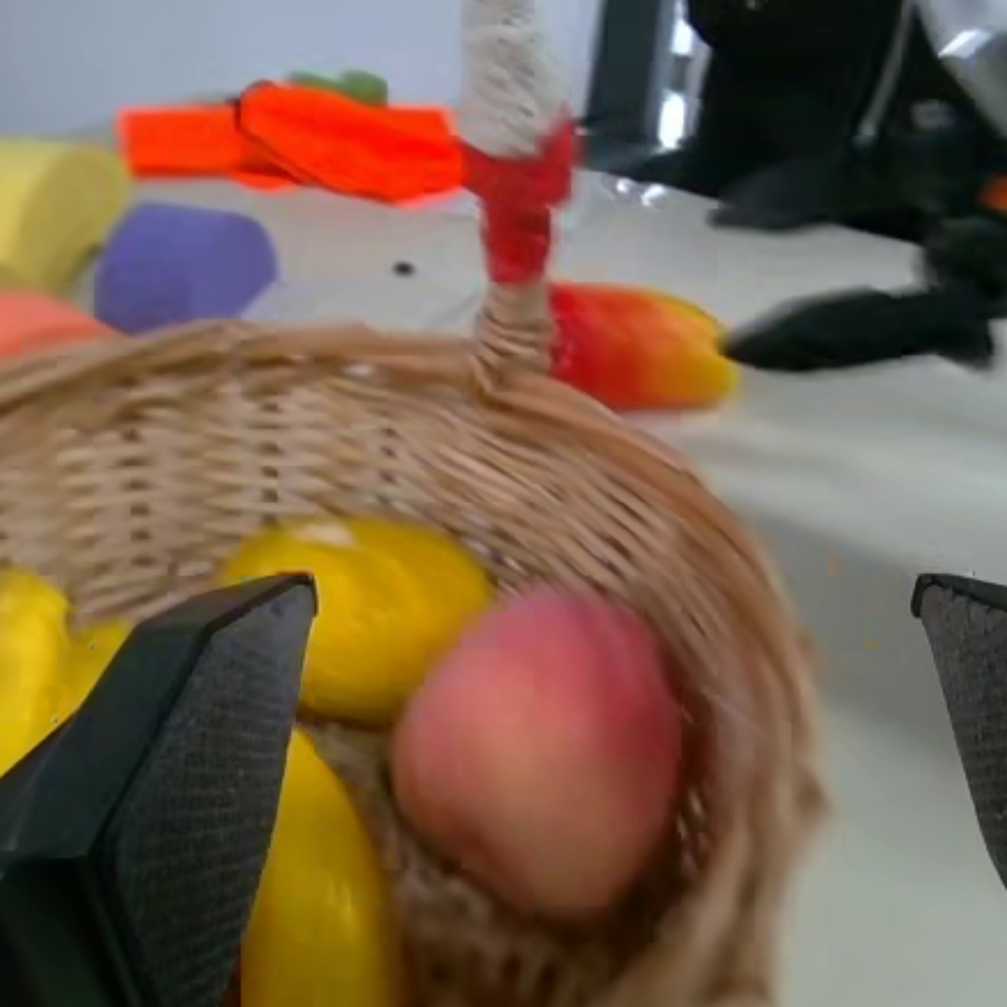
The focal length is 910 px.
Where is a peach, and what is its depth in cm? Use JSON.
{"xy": [537, 746], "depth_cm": 18.1}
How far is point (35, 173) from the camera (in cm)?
45.1
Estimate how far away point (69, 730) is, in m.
0.067
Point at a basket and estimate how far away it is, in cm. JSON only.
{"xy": [113, 469], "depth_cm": 23.0}
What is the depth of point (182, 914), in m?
0.068
